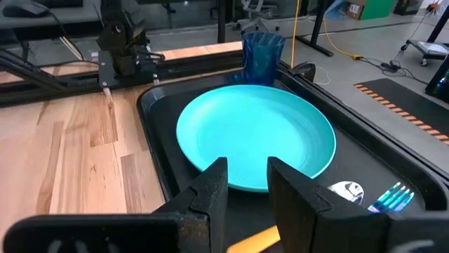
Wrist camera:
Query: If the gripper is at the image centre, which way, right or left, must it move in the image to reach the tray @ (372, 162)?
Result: Right
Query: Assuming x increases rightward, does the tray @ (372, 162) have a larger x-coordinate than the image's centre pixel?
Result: Yes
